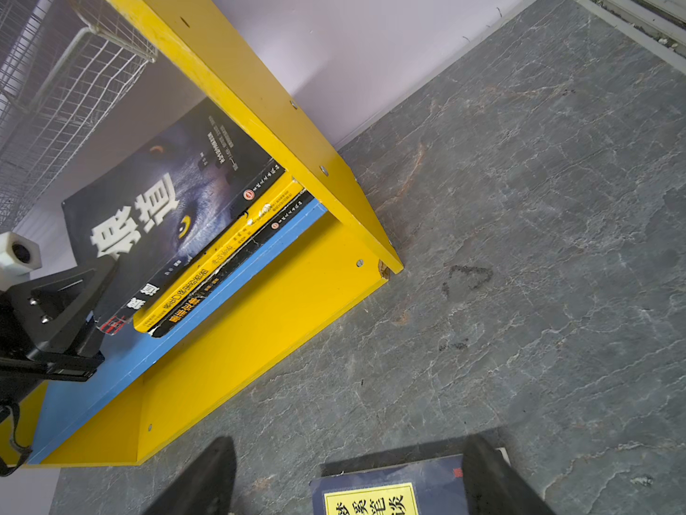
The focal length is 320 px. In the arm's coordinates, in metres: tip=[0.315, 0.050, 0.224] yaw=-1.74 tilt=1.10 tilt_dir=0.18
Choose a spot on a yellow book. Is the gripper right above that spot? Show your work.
Yellow book: at (284, 189)
Going straight down, the gripper lands at: (498, 460)
Error right in the picture ≈ -0.081 m
Error up in the picture ≈ 0.174 m
Picture right, in the arm's axes = (cos(yaw), sin(yaw)) = (cos(-1.74), sin(-1.74)) = (-0.168, -0.986)
Picture up, in the arm's axes = (-sin(yaw), cos(yaw)) = (0.986, -0.168)
Move = error right * picture right + error up * picture up = -0.081 * (-0.168, -0.986) + 0.174 * (0.986, -0.168) = (0.185, 0.051) m
New position = tip + move = (0.315, 0.050) + (0.185, 0.051) = (0.500, 0.101) m
Length of the move = sqrt(0.185^2 + 0.051^2) = 0.192 m
Lined up (within 0.02 m)? 0.192 >= 0.02, so no
